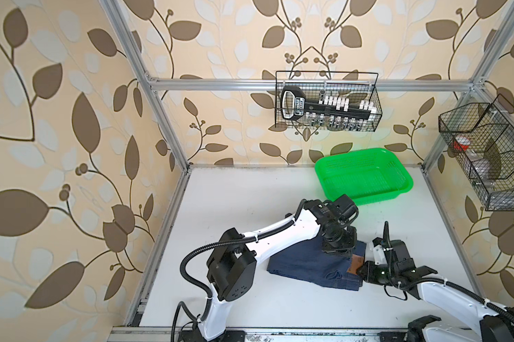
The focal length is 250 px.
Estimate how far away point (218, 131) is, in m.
1.117
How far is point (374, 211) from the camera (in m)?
1.064
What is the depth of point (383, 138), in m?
1.144
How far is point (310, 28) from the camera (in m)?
0.809
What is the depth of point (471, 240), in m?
0.976
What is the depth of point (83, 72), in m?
0.673
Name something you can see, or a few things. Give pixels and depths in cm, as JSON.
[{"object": "black handheld tool in basket", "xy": [294, 105], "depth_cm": 86.7}, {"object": "red capped clear bottle", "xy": [462, 143], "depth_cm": 82.4}]
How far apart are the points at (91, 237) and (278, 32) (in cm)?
82.8
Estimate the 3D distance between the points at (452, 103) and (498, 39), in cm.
24.3
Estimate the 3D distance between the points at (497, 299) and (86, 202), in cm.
129.6
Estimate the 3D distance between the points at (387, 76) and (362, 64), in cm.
10.8
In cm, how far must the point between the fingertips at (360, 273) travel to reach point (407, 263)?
22.5
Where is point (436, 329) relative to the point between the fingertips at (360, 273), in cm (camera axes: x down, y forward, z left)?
4.8, -27.6, -11.1
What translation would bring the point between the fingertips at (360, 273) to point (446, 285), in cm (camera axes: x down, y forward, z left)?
-7.9, -33.0, -10.1
